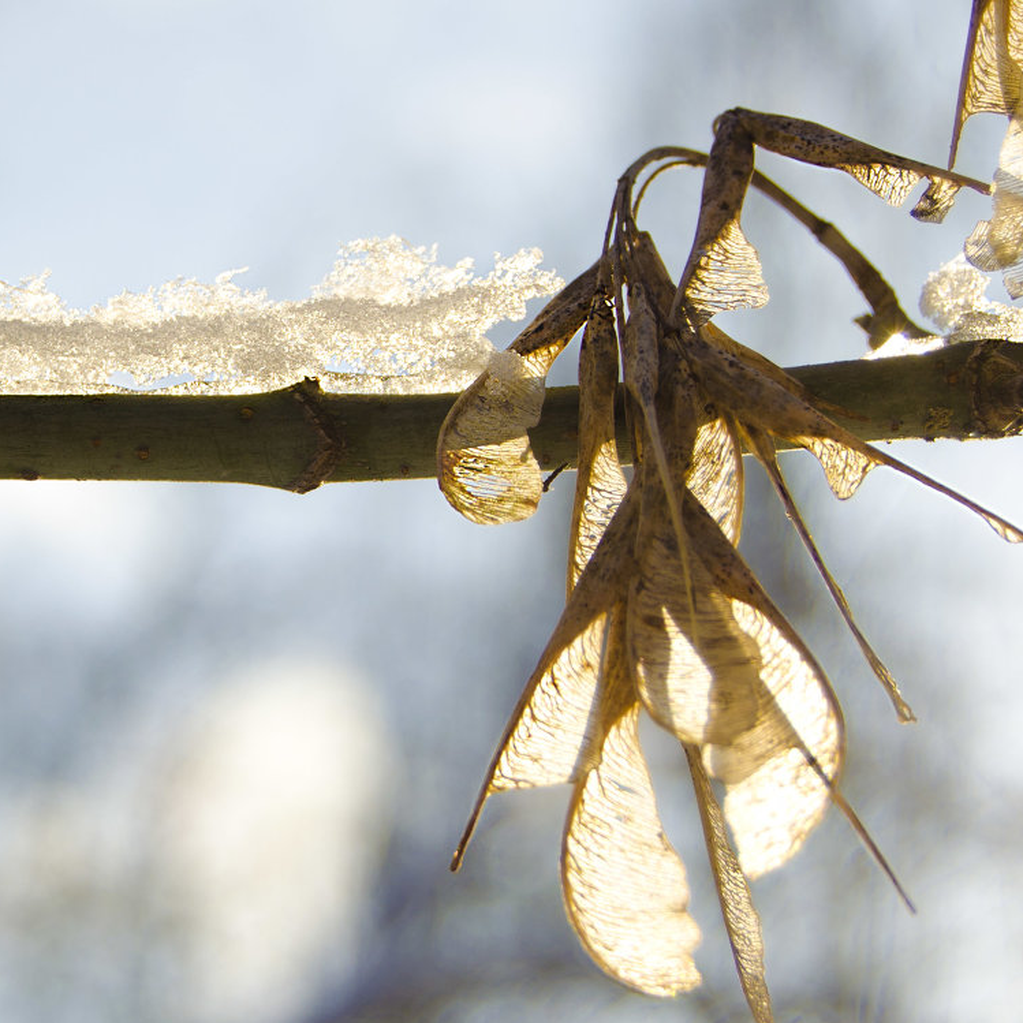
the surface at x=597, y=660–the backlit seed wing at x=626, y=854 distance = 1.8 centimeters
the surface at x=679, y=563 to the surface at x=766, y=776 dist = 1.9 centimeters
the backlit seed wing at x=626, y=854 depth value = 10.3 centimeters
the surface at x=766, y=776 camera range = 9.5 centimeters
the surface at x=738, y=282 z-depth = 12.0 centimeters
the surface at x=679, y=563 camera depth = 9.9 centimeters
